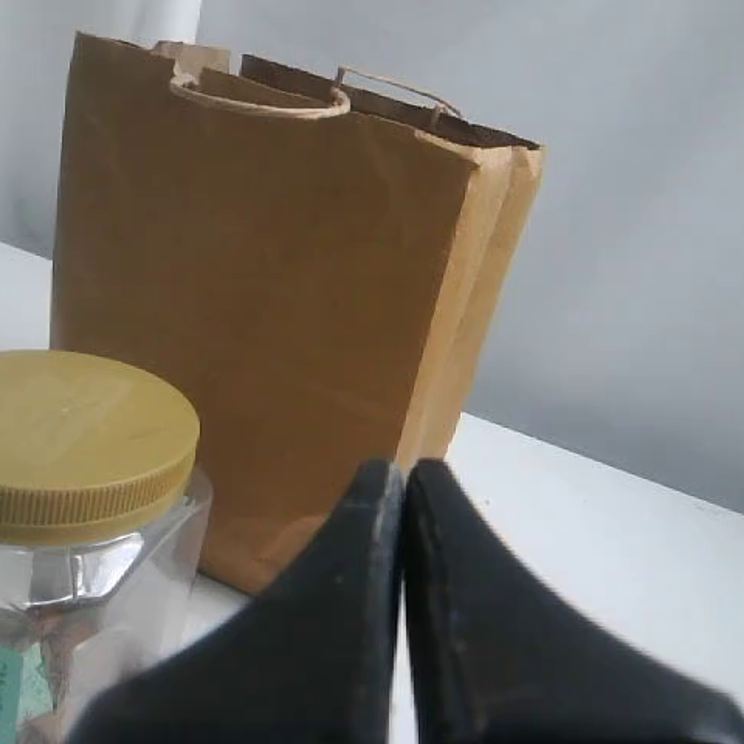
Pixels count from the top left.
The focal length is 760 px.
If the jar near (39,512) were knocked straight sideways toward the farther of the photo's left and right edges, which edge would it head for, left or right?
[A] right
[B] left
-> [A]
If you faced the camera, which of your ears, left or right, would be nearer to the jar near (39,512)?
[A] right
[B] left
-> [A]
